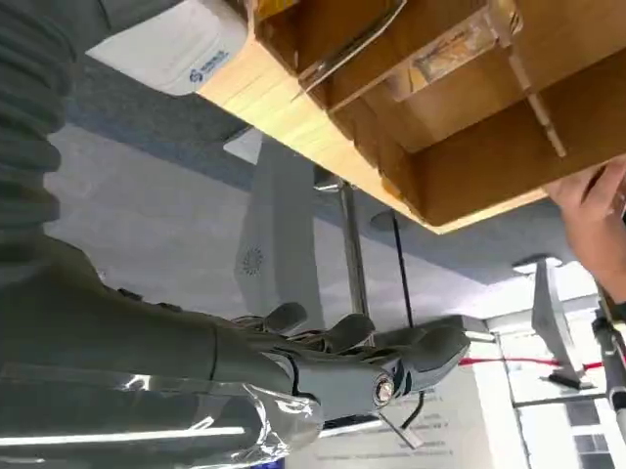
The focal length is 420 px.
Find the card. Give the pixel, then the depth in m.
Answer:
(455, 50), 0.243 m

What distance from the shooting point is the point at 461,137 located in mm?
300

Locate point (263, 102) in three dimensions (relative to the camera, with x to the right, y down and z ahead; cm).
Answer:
(-4.1, -11.3, 36.4)

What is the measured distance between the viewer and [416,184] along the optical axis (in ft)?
1.019

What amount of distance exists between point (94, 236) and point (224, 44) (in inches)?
89.71

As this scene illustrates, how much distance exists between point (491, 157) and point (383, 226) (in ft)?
7.456

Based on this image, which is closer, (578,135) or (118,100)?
(578,135)

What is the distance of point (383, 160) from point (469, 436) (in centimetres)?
535.0

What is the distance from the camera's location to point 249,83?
343 millimetres

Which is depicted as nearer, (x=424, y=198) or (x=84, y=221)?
(x=424, y=198)

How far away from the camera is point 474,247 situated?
301.9 centimetres

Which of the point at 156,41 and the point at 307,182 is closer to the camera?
the point at 156,41

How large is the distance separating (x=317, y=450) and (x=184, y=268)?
4345 millimetres

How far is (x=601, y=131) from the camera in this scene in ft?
0.755

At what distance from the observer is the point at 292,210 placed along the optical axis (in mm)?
1420

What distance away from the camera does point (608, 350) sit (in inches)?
62.29

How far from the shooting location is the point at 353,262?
65.00 inches

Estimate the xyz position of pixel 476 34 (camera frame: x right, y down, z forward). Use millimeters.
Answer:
(94, -115, 236)
